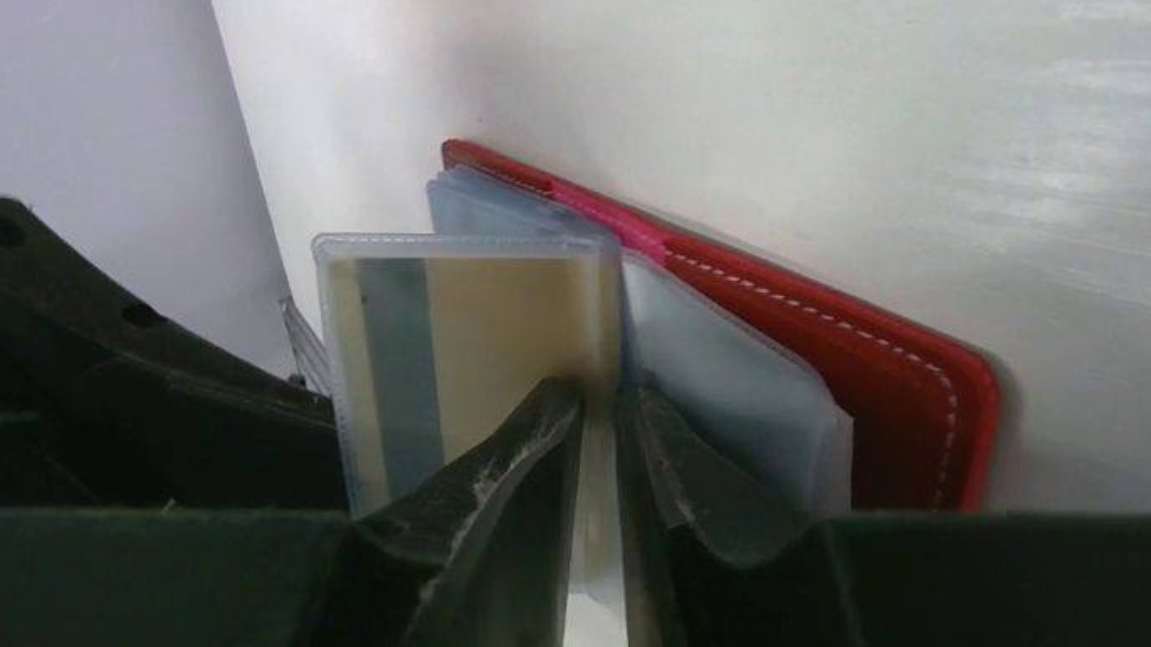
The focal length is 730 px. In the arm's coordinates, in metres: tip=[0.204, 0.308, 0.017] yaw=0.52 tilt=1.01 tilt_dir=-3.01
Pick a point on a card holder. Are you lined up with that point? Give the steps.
Card holder: at (911, 382)
Spot straight below the gripper: (599, 396)
Gap right in the image ≈ 0.059 m
Gap up in the image ≈ 0.038 m
Image right, in the arm's axes = (cos(yaw), sin(yaw)) = (cos(0.52), sin(0.52)) = (0.868, 0.497)
Image up, in the arm's axes = (-sin(yaw), cos(yaw)) = (-0.497, 0.868)
Move = gap right × image right + gap up × image up = 0.059 × (0.868, 0.497) + 0.038 × (-0.497, 0.868) = (0.032, 0.062) m
New position = tip + move = (0.204, 0.308) + (0.032, 0.062) = (0.236, 0.370) m
Length of the move = √(0.032² + 0.062²) = 0.070 m
Lined up (within 0.02 m)? 0.070 ≥ 0.02, so no
